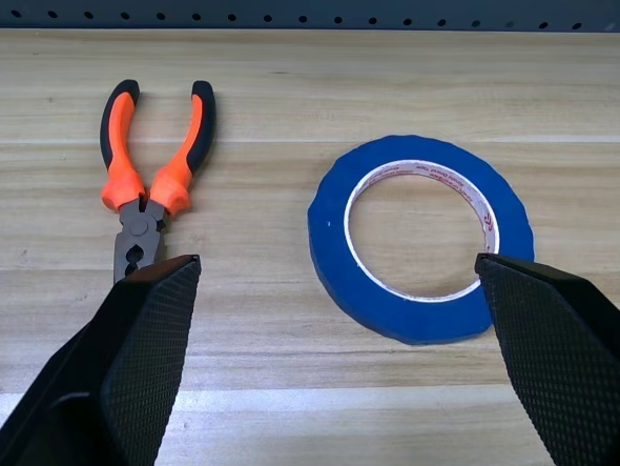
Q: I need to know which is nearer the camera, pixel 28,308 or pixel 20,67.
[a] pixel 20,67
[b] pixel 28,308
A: b
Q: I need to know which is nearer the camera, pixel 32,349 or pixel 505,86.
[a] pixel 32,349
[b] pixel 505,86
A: a
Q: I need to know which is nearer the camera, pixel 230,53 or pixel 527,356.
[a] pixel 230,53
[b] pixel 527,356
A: b
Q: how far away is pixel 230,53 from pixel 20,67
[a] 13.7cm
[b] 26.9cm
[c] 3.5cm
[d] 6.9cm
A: a
